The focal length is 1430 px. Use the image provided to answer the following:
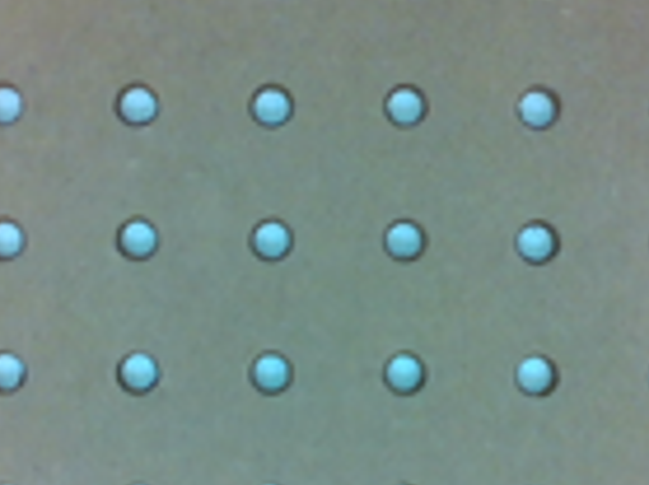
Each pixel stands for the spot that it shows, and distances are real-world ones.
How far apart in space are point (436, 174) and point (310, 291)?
3.2 cm

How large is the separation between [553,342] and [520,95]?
4.7 cm

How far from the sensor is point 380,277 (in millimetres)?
271

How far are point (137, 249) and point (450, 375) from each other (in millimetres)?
64

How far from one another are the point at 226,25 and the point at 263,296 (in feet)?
0.168

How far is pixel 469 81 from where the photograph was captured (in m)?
0.272

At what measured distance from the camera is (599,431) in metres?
0.269

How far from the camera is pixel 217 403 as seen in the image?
0.884ft

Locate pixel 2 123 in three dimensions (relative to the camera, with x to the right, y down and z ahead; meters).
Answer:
(-0.060, -0.022, 0.273)

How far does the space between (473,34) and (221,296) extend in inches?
2.69

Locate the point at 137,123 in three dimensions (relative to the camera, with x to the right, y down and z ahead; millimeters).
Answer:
(-35, -22, 274)

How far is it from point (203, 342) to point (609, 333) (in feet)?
0.252

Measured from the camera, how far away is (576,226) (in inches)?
10.67

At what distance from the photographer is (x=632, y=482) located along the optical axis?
268mm

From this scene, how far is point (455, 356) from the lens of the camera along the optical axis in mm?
270

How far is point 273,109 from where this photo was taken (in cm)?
27.5

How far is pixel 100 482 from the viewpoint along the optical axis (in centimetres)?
26.9

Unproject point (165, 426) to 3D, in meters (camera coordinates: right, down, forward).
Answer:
(-0.030, 0.035, 0.269)
